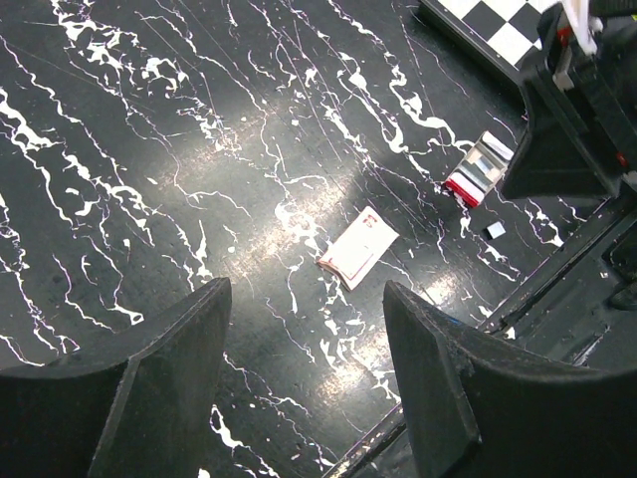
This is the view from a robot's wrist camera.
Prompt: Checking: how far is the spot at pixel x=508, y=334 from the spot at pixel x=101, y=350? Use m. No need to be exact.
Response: 0.36

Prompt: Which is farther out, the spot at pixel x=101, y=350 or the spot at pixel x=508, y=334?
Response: spot at pixel x=508, y=334

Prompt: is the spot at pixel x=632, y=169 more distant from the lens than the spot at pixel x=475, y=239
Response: nope

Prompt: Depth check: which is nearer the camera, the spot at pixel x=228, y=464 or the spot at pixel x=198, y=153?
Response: spot at pixel x=228, y=464

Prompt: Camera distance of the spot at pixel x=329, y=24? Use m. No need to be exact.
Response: 0.40

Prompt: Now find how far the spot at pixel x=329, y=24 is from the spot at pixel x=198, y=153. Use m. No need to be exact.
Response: 0.19

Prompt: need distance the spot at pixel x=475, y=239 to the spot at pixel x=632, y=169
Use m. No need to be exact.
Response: 0.16

